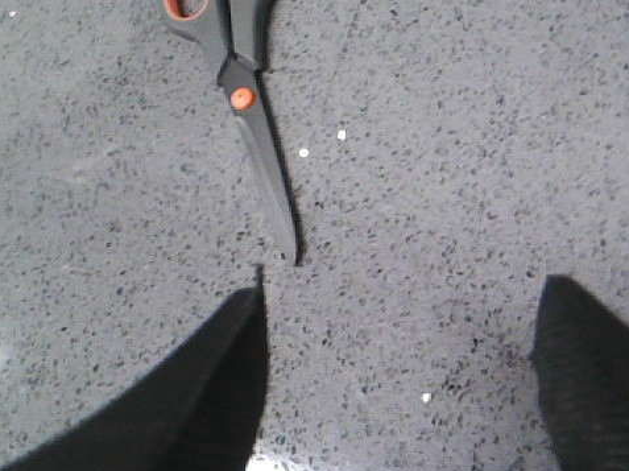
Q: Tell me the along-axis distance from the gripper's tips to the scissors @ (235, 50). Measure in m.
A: 0.197 m.
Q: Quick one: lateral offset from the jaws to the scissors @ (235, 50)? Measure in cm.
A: 7.5 cm to the left.
